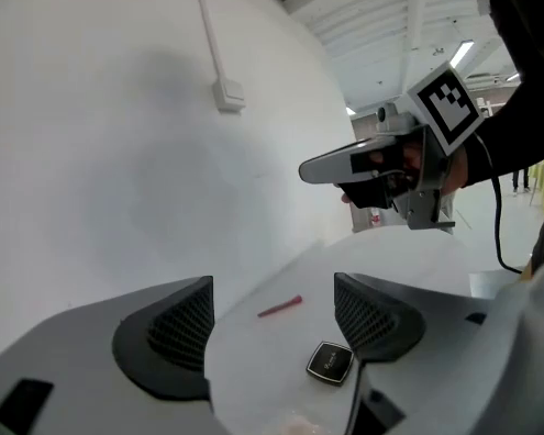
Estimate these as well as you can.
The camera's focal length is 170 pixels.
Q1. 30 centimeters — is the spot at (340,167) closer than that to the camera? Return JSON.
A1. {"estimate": true}

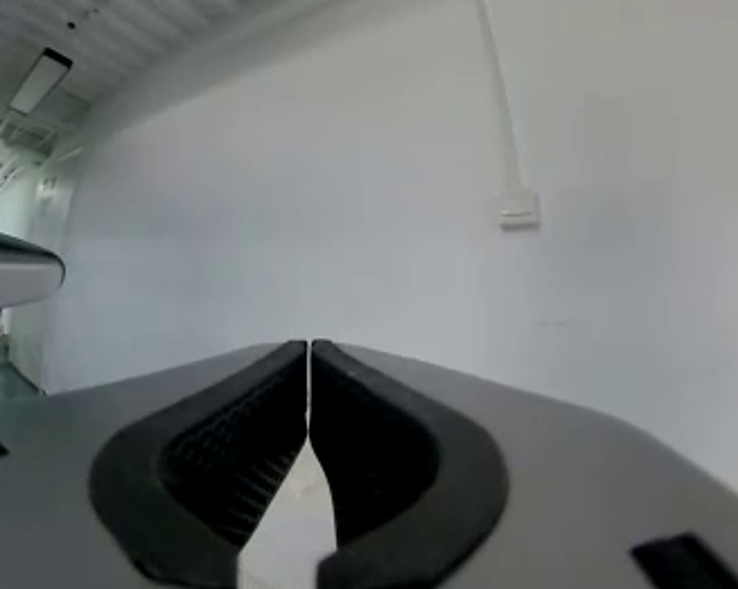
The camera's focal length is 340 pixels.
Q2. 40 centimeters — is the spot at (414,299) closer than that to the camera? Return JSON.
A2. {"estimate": false}

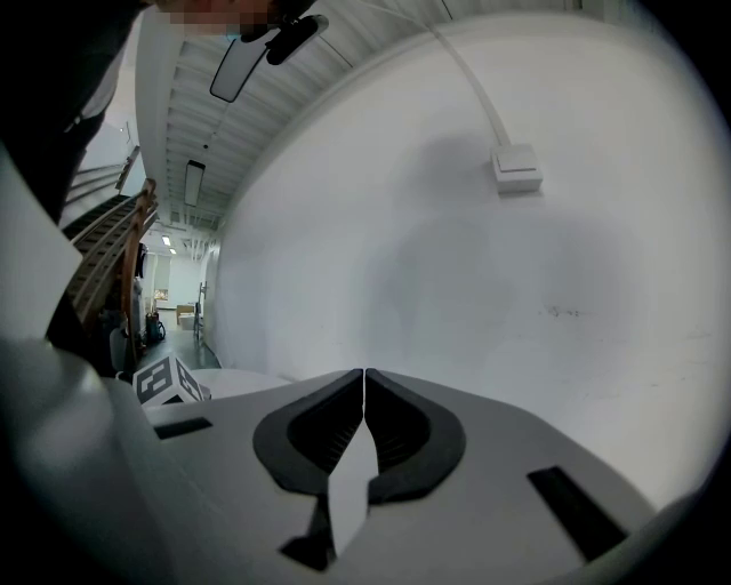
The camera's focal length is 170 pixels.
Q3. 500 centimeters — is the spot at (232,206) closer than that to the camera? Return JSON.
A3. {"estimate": true}

